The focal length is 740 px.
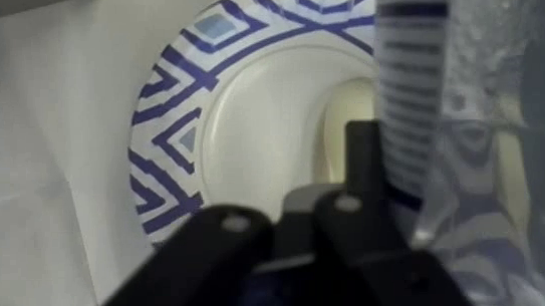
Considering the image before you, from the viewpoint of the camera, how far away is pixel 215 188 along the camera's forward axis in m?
0.344

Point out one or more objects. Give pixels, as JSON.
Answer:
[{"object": "wooden utensil", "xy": [342, 114]}]

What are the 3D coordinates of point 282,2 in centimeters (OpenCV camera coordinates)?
(0.4, -6.3, 30.2)

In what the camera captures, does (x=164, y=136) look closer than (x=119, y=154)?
Yes

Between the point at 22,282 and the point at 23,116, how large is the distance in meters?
0.077

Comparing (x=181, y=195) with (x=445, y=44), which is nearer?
(x=445, y=44)

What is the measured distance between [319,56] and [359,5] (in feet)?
0.135

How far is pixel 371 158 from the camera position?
5.74 inches

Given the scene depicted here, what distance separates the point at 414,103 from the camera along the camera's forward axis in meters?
0.138

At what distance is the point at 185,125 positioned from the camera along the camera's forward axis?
0.329 metres

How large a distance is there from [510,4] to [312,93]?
215mm

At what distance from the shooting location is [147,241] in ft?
1.154

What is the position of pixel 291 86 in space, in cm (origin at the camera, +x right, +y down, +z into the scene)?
(0.9, -3.1, 33.8)

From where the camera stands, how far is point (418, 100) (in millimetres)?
137

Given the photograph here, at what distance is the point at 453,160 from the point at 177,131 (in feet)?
0.673

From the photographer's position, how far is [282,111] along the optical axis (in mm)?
340

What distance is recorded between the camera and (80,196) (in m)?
0.353

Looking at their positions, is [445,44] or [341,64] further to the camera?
[341,64]
